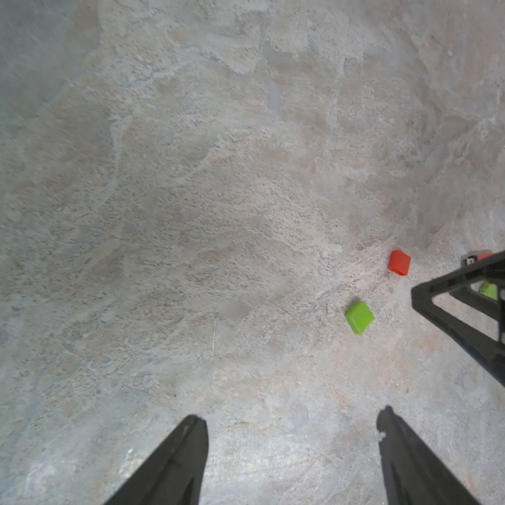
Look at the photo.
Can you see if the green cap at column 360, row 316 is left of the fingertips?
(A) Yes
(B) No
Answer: B
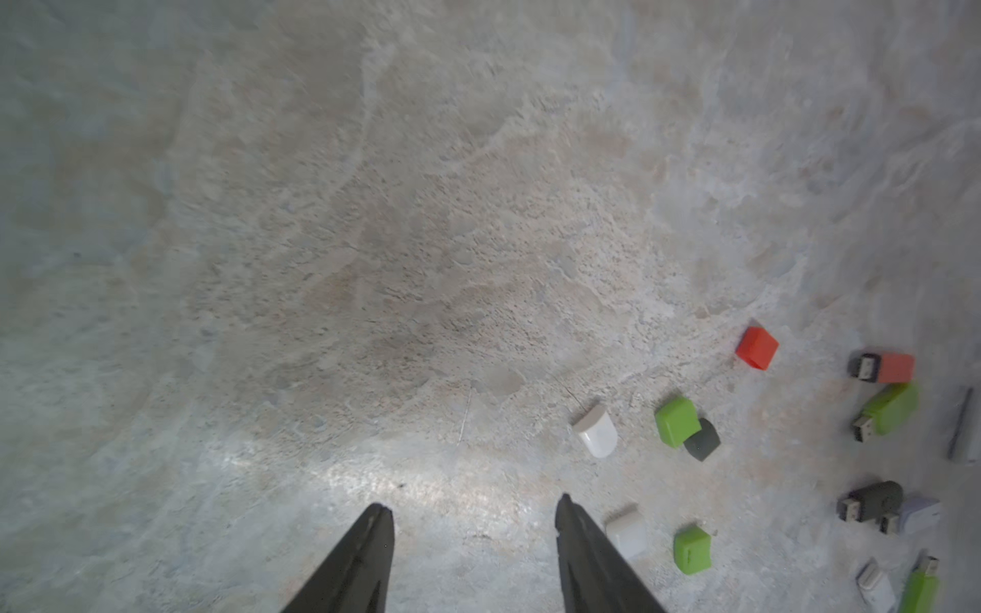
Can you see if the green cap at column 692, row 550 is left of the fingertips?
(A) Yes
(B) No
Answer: B
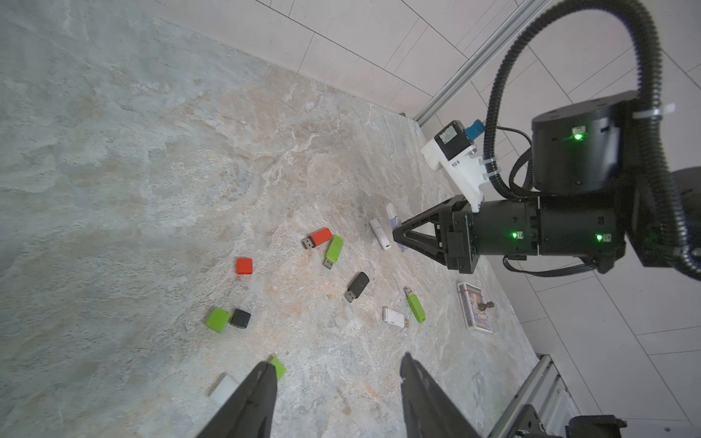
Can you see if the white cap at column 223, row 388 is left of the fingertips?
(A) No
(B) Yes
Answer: B
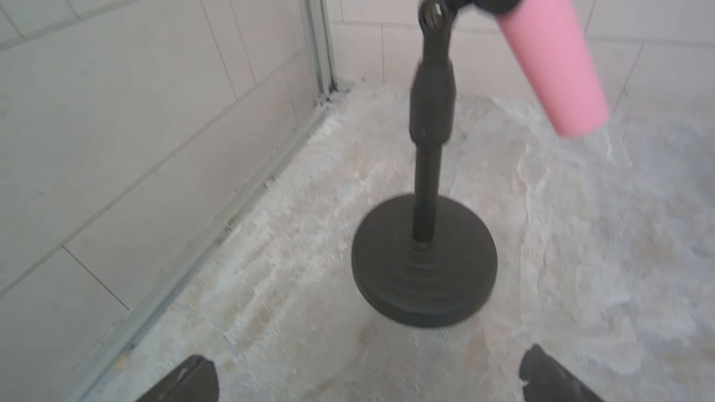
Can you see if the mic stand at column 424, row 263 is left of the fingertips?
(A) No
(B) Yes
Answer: A
